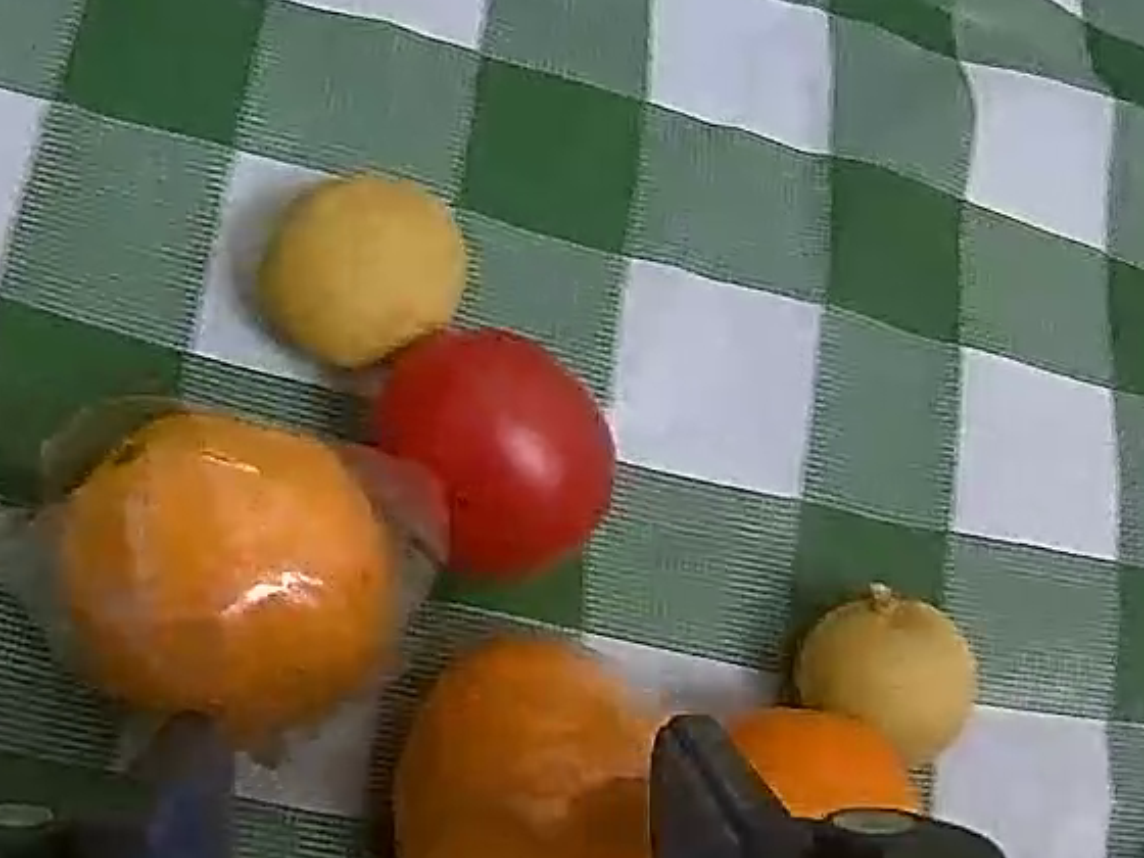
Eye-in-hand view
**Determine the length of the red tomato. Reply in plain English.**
The longest visible dimension of the red tomato is 0.033 m.

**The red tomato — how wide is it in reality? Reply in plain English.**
From the image, the width of the red tomato is estimated at 0.023 m.

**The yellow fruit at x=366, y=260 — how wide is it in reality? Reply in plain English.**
In reality, the yellow fruit at x=366, y=260 is 0.028 m wide.

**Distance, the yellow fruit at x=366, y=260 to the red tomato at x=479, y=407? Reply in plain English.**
Taking depth into account, the yellow fruit at x=366, y=260 and the red tomato at x=479, y=407 are 0.026 m apart.

